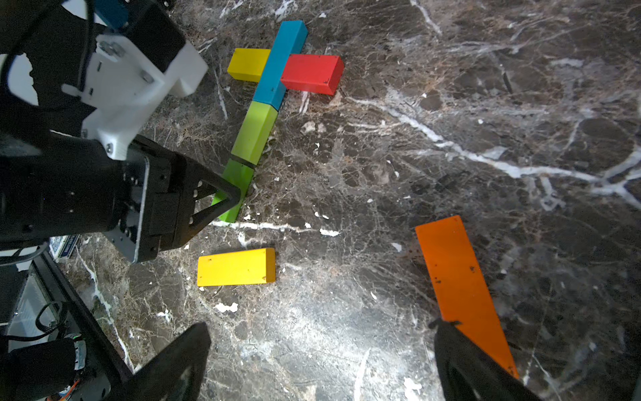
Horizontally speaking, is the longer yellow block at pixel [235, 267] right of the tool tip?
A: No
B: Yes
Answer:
A
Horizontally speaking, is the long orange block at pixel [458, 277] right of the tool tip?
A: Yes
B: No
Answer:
A
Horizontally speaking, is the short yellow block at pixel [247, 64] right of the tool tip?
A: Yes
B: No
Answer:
B
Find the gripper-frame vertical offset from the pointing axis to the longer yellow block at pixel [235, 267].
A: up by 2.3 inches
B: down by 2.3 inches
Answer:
B
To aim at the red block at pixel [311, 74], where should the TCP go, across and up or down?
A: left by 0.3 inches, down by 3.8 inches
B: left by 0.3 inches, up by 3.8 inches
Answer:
B
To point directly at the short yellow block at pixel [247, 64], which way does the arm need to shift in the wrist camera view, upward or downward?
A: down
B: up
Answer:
B
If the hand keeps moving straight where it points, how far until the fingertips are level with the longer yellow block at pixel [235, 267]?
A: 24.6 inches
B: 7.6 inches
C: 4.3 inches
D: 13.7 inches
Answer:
C
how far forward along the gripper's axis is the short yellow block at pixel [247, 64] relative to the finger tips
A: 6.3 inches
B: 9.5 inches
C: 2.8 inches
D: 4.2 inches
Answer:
B
